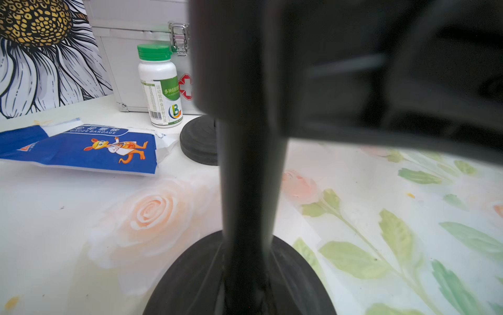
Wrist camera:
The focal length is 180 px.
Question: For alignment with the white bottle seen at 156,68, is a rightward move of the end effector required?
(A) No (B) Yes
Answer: (A) No

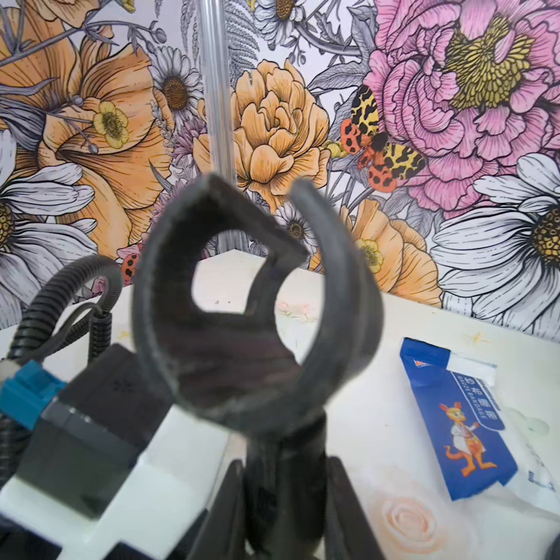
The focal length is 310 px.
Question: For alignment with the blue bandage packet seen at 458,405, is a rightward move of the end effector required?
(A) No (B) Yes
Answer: (B) Yes

